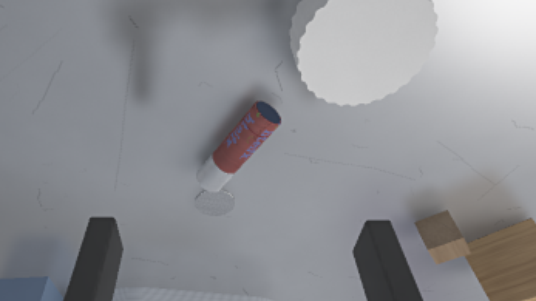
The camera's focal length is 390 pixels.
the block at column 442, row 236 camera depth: 219 millimeters
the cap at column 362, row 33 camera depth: 130 millimeters
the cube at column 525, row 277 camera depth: 220 millimeters
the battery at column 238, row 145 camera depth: 169 millimeters
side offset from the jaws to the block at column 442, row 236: 119 millimeters to the right
